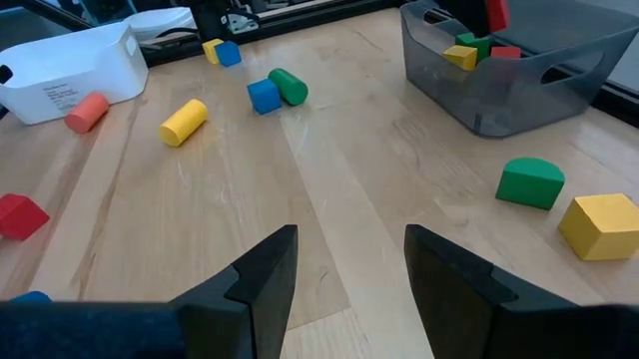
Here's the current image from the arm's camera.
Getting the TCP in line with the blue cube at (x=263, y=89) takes 3.2in left and 0.9in up.
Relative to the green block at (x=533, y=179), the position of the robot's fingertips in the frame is lower.
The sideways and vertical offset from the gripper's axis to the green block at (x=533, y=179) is 5.6in right and 0.9in down.
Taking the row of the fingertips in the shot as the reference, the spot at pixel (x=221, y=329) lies below it.
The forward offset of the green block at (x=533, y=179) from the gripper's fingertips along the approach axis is 4.8in.
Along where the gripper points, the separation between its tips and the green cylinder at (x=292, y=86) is 12.4in.
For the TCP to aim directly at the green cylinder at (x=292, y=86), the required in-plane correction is 1.8in left and 1.0in up.
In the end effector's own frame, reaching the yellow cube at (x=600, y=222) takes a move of 6.2in right, 1.4in down and 3.0in forward.
